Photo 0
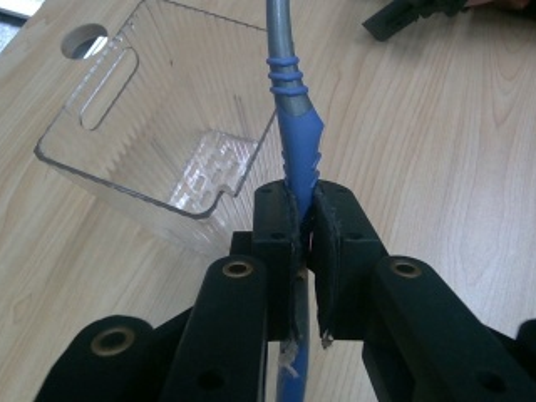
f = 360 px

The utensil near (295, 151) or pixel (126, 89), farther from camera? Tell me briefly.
Pixel (126, 89) is more distant.
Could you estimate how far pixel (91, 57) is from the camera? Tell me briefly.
Roughly 35.9 cm from the viewpoint.
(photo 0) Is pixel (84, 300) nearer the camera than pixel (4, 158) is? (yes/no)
Yes.
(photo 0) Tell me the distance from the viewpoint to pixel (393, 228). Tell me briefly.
About 25.1 cm.
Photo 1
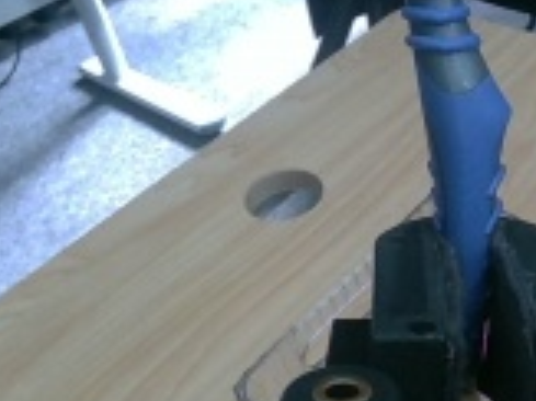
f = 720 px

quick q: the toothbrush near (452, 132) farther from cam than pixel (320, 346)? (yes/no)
No.
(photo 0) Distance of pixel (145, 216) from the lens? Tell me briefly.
Pixel (145, 216) sits about 20.9 cm away.
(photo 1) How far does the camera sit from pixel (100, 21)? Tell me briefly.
I'd say 175.7 cm.
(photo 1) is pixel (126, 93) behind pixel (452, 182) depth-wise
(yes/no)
Yes.
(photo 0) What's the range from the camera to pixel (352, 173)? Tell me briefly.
Maybe 27.2 cm.
